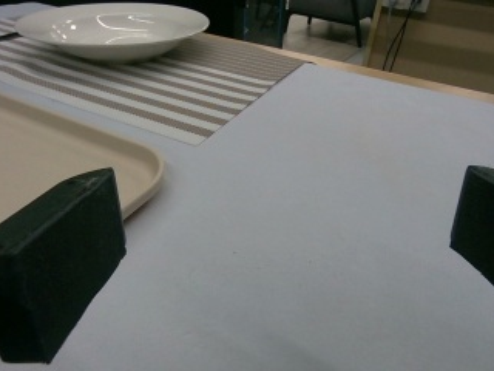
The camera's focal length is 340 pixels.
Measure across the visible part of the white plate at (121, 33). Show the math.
Real size ~ 18.1 cm
Edge pixels: (19, 33), (196, 33)
Size in the image = 196 - 19 = 177 px
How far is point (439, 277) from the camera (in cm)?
16.6
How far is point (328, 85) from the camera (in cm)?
36.6
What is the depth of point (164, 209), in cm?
19.8
